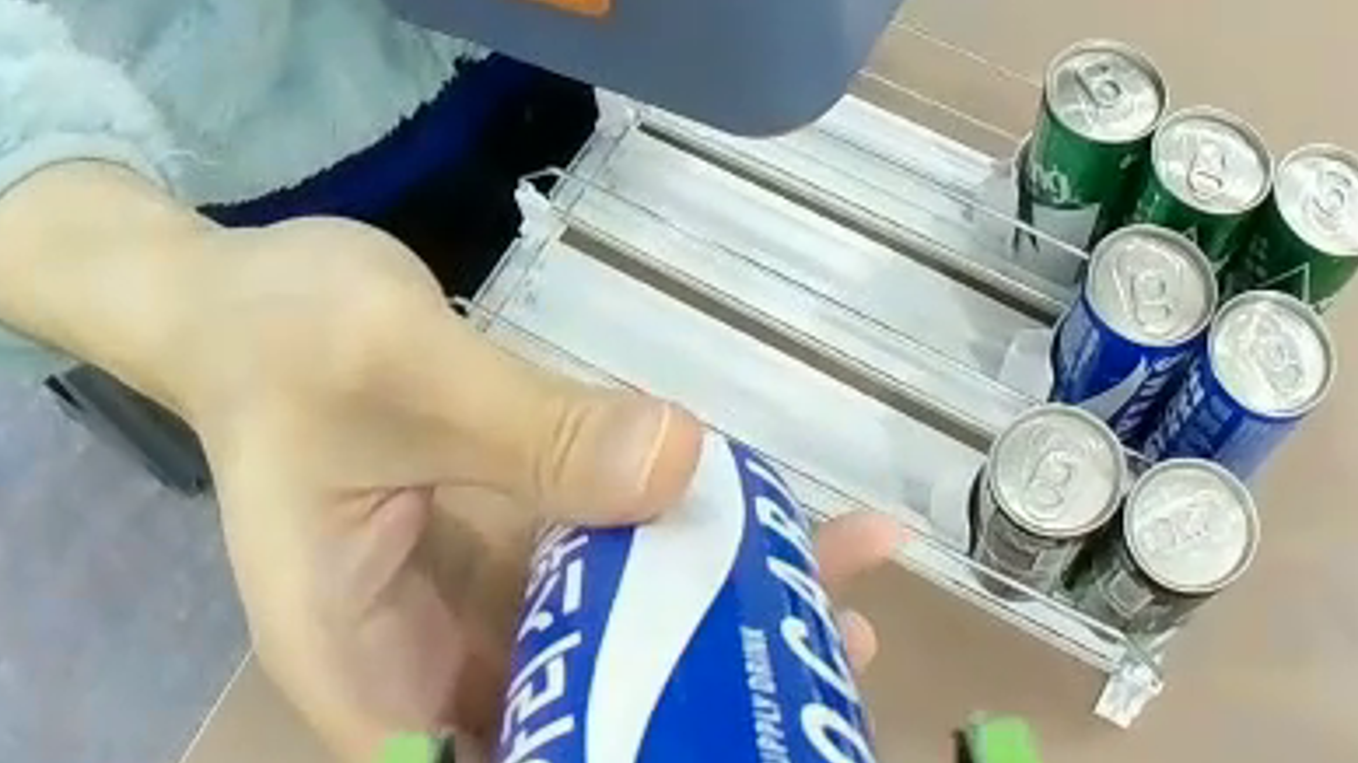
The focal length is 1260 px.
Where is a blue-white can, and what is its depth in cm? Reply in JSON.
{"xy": [1132, 330], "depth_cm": 45.5}
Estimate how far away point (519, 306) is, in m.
0.631
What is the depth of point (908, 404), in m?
0.597
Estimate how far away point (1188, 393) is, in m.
0.474
